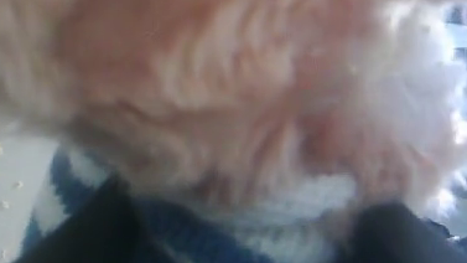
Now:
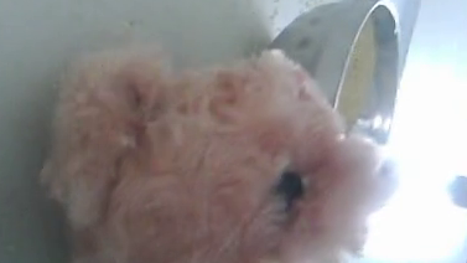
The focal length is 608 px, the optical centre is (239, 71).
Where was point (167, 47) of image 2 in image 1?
out of view
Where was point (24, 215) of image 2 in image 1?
out of view
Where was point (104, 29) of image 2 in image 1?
out of view
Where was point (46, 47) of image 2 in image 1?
out of view
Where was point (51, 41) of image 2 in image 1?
out of view
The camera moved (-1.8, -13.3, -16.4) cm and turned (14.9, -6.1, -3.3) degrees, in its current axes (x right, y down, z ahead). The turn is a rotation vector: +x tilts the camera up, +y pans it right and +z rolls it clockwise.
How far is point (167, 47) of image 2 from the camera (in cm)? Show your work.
Match in image 1: out of view, so can't triangulate
Estimated depth ≈ 27.0 cm
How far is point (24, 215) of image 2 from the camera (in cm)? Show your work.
Match in image 1: out of view, so can't triangulate
Estimated depth ≈ 21.2 cm
